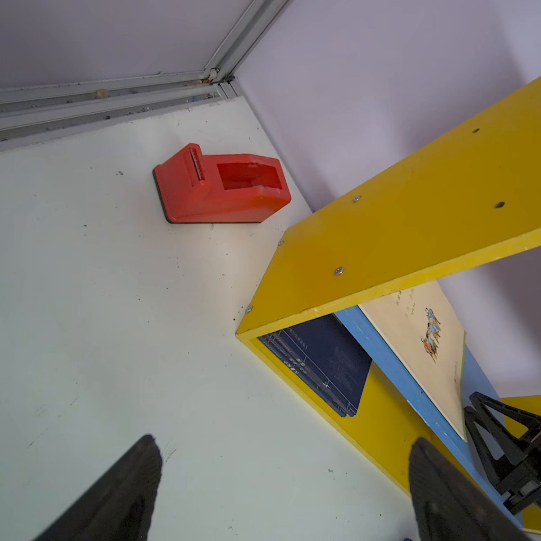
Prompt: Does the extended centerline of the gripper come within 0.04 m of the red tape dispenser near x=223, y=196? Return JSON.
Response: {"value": false}

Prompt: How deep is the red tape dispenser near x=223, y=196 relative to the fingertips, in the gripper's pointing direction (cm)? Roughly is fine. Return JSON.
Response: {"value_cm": 27}

